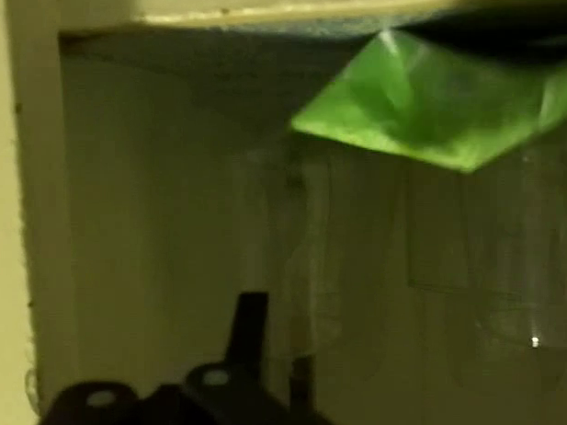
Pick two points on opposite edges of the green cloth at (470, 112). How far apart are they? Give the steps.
Physical size ≈ 2.8 cm
Endpoints: (467, 171), (473, 57)
Size in pixels = √((473 - 467)² + (171 - 57)²) = 114 px
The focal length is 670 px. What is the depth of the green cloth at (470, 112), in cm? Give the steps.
Distance = focal length · physical size / size in pixels = 670 · 2.8 / 114 = 16.5 cm
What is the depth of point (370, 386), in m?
0.466
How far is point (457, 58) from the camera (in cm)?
16.9
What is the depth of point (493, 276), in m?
0.295
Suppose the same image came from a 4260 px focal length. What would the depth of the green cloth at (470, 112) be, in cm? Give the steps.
Distance = focal length · physical size / size in pixels = 4260 · 2.8 / 114 = 104.6 cm
